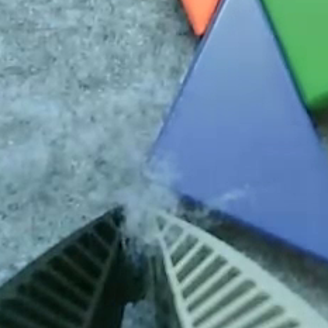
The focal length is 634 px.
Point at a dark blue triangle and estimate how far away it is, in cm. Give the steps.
Position in the image: (255, 155)
Opposite edges: (165, 182), (309, 119)
Size in the image = √((309 - 165)² + (182 - 119)²) = 157 px
True size ≈ 3.0 cm
Depth = focal length × true size / size in the image = 634 × 3.0 / 157 = 12.1 cm
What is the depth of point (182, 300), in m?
0.10
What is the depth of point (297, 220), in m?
0.12
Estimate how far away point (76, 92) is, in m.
0.14
